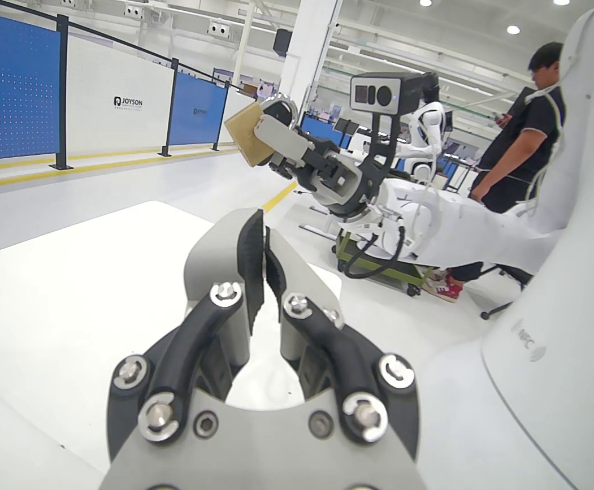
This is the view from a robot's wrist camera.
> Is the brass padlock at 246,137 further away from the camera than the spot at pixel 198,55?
no
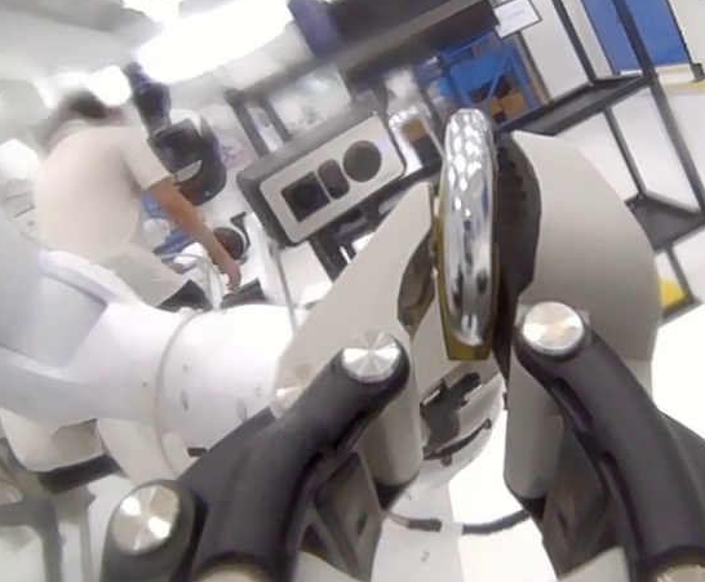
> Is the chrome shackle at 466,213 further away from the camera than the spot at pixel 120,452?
no
